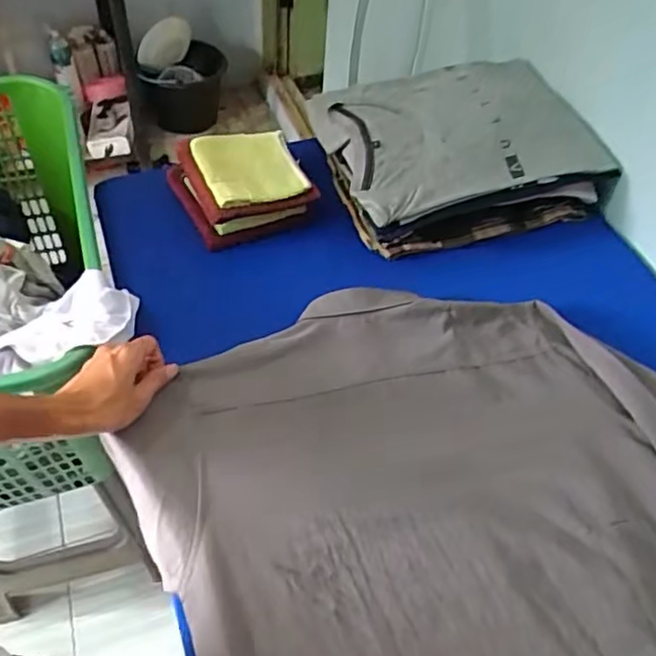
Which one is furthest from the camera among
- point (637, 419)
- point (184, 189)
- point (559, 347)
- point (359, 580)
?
point (184, 189)

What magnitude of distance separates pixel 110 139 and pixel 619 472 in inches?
73.17

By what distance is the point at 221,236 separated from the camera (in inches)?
31.94

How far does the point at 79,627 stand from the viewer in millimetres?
1233

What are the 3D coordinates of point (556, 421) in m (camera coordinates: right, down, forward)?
(0.232, 0.095, 0.646)

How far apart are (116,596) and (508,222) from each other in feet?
3.411

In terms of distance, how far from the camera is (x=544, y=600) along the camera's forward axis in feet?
1.739

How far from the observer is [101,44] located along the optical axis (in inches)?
85.48

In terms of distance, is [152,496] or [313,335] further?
[313,335]

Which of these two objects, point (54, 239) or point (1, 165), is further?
point (54, 239)

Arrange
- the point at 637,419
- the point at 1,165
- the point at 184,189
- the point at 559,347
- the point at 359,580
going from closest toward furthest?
1. the point at 359,580
2. the point at 637,419
3. the point at 559,347
4. the point at 184,189
5. the point at 1,165

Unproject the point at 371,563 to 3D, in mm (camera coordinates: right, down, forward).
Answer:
(37, 202, 544)

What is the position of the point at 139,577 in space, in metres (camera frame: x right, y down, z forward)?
(-0.383, 0.507, 1.288)

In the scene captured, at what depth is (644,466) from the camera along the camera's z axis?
618mm

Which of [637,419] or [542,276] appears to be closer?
[637,419]

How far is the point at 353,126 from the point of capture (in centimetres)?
83.9

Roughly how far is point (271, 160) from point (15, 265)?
37.1 cm

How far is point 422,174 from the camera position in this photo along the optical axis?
0.789 metres

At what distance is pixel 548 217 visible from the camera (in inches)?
33.38

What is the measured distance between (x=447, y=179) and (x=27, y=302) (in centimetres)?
57.1

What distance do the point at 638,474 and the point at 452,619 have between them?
24.5cm

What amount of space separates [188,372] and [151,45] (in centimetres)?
180.1

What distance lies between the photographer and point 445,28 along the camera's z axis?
41.73 inches
